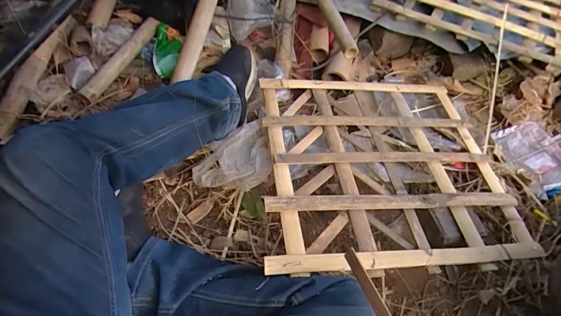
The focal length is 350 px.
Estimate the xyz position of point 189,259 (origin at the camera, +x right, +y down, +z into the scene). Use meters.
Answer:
(-0.162, 0.179, 0.623)

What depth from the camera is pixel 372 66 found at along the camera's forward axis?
45.28 inches

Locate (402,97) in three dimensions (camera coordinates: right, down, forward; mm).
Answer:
(345, -170, 990)

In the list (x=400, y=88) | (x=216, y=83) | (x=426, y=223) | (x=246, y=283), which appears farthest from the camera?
(x=400, y=88)

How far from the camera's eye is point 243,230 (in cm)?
71.3

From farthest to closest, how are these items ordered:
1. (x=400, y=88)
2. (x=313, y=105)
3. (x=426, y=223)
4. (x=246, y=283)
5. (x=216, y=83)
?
(x=400, y=88)
(x=313, y=105)
(x=216, y=83)
(x=426, y=223)
(x=246, y=283)

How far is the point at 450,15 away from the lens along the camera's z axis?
1109 mm

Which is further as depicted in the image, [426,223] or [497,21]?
[497,21]

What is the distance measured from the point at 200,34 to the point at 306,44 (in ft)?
1.093

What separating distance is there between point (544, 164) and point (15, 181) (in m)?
1.139

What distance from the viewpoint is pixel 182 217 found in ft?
2.379

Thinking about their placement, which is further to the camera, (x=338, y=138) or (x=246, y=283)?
(x=338, y=138)

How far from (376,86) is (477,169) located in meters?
0.347

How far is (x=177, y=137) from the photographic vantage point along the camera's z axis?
691mm

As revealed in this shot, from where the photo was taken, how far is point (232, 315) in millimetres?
524

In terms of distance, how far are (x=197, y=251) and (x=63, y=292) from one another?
0.831 ft

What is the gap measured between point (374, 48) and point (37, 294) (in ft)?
3.440

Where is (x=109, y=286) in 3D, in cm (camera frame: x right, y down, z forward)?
(-23.3, 17.4, 47.9)

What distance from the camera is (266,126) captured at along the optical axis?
803 millimetres

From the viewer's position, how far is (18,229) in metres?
0.461

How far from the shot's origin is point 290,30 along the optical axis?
1.014m

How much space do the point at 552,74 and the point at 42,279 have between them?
4.375 ft
